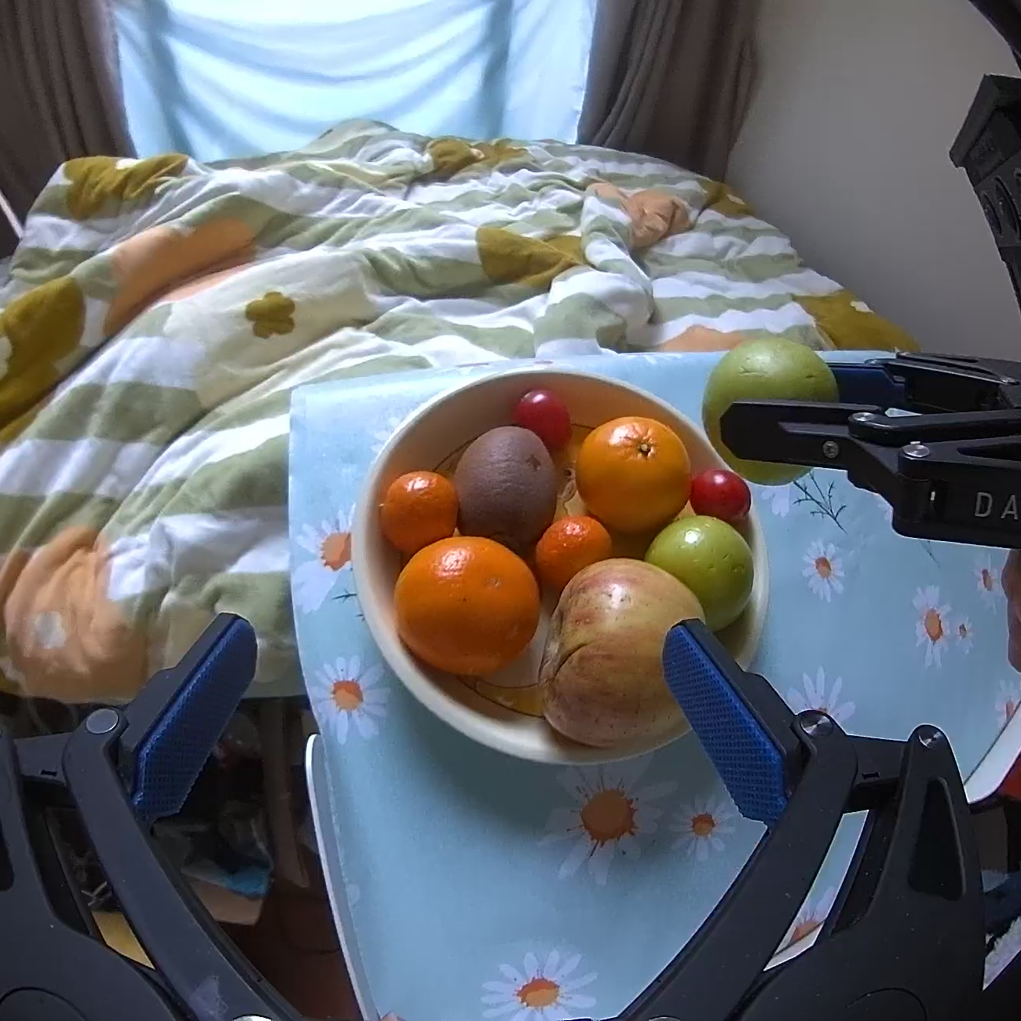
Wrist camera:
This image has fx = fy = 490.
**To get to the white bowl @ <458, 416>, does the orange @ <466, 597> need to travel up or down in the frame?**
up

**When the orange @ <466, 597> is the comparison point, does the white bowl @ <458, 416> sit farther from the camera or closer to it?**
farther

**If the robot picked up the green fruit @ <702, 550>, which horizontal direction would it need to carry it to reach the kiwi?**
left

